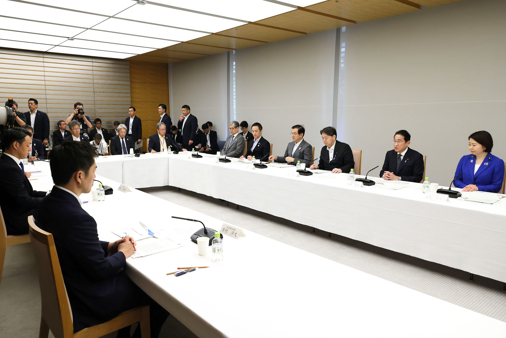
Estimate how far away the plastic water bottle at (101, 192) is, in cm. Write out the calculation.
Edges: (100, 183), (101, 201)
Actual size ≈ 14.7 cm
Size in the image = √((101 − 100)² + (201 − 183)²) = 18 px
Focal length ≈ 340 px
Distance = focal length × actual size ÷ size in the image = 340 × 14.7 ÷ 18 = 277.7 cm
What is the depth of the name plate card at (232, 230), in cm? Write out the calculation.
Edges: (221, 227), (245, 235)
Actual size ≈ 16.1 cm
Size in the image = √((245 − 221)² + (235 − 227)²) = 25 px
Distance = focal length × actual size ÷ size in the image = 340 × 16.1 ÷ 25 = 219.0 cm
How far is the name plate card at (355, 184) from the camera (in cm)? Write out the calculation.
Edges: (346, 183), (363, 185)
Actual size ≈ 17.1 cm
Size in the image = √((363 − 346)² + (185 − 183)²) = 17 px
Distance = focal length × actual size ÷ size in the image = 340 × 17.1 ÷ 17 = 342.0 cm
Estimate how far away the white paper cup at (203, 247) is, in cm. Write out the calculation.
Edges: (202, 236), (202, 255)
Actual size ≈ 10.0 cm
Size in the image = 255 − 236 = 19 px
Distance = focal length × actual size ÷ size in the image = 340 × 10.0 ÷ 19 = 178.9 cm
